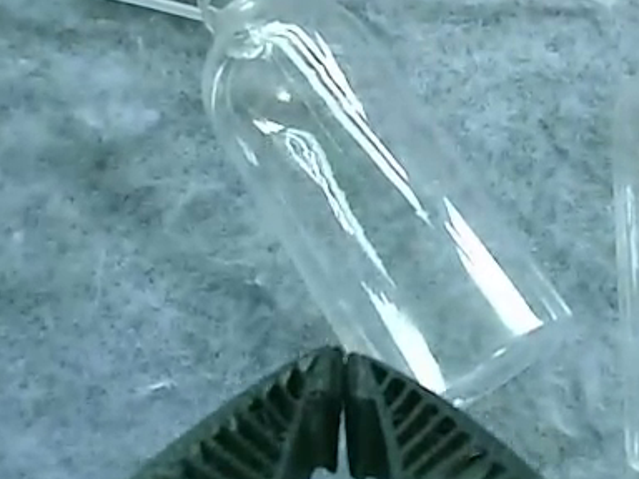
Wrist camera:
The image puts the spot at pixel (408,458) at a depth of 10.0 cm.
The straight-line distance between the spot at pixel (77,35) and the spot at pixel (277,456) is 13.8 cm.
Seen from the camera, the spot at pixel (538,395) lies at a depth of 16.2 cm.
In the depth comparison of the spot at pixel (606,193) and the spot at pixel (277,456), the closer one is the spot at pixel (277,456).
